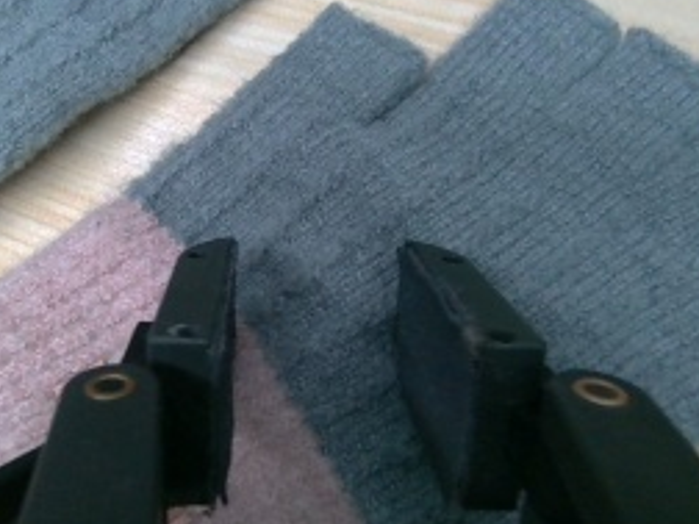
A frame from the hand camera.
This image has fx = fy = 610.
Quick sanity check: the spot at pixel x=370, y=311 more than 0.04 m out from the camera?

yes

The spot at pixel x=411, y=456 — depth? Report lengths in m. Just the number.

0.089

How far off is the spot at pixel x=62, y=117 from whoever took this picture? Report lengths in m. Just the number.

0.118

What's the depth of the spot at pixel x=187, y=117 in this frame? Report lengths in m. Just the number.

0.130

